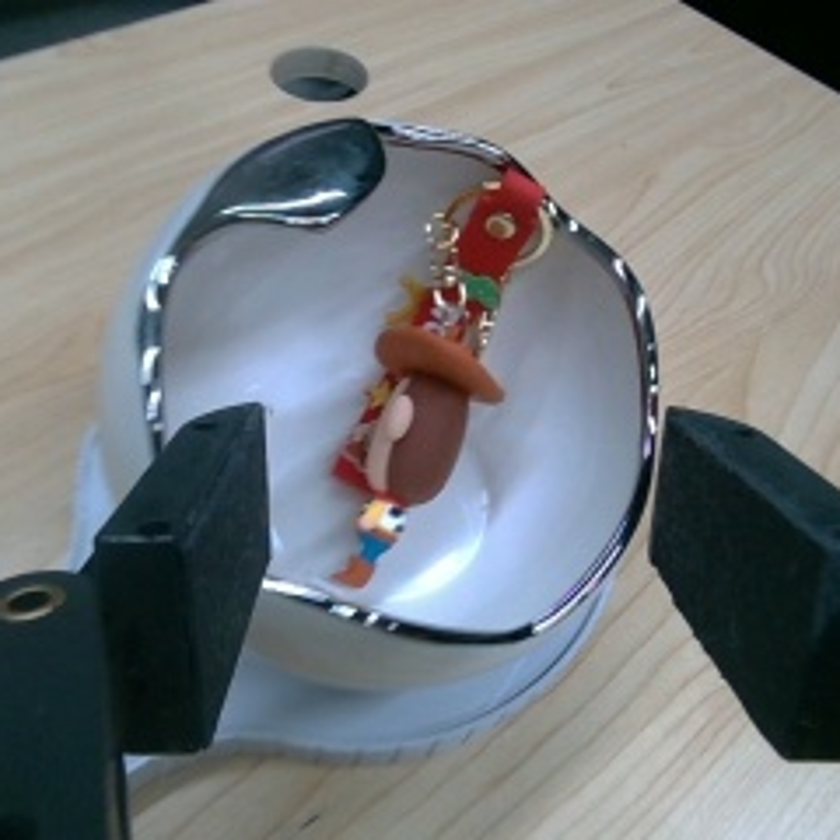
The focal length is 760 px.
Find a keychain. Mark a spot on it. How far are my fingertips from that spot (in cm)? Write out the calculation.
Where the fingertips would meet: pixel (453, 471), depth ≈ 11.4 cm
Keychain: pixel (397, 460), depth ≈ 20.0 cm
Ahead = object depth - fingertip depth = 20.0 - 11.4 = 8.6 cm
Right of the fingertips ≈ -0.7 cm
Down from the fingertips ≈ 0.3 cm
Total distance = √(ahead² + right² + down²) = √(8.6² + (-0.7)² + 0.3²) = 8.6 cm
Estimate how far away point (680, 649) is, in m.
0.230
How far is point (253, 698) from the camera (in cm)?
19.6
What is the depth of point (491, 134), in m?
0.370
